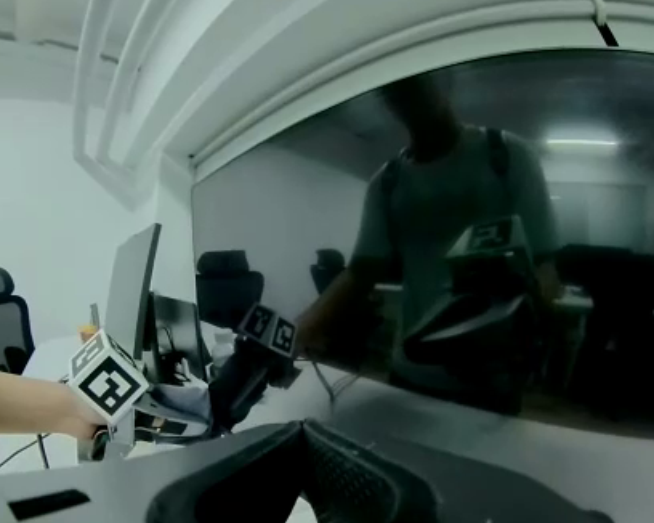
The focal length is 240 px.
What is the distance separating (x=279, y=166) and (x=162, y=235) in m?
1.263

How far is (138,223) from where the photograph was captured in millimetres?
1402

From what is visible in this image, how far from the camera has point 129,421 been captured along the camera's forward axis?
0.590 feet

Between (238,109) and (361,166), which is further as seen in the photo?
(238,109)

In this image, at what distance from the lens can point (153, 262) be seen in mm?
397

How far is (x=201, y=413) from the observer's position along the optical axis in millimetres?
275

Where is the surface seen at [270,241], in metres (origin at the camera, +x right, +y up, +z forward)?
(-0.050, 0.019, 0.214)

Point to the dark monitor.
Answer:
(549, 271)

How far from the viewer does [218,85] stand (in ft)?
2.513

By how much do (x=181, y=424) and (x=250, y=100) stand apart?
1.062 metres

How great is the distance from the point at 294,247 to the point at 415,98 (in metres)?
0.134

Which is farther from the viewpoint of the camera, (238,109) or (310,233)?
(238,109)

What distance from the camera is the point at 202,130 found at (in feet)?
3.377

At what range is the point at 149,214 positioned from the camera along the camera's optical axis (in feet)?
3.929

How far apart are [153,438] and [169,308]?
2.093 ft

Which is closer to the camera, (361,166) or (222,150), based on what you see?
(361,166)

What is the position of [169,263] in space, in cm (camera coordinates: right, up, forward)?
(-84.8, 0.9, 116.2)

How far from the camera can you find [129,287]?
0.445 metres
